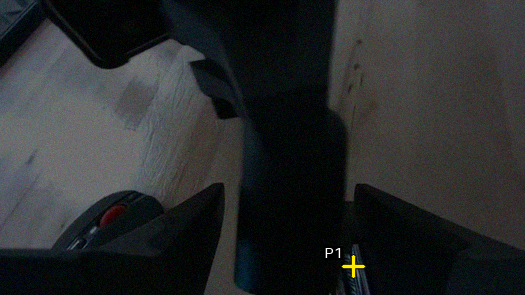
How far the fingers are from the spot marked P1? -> approximately 4.9 centimetres
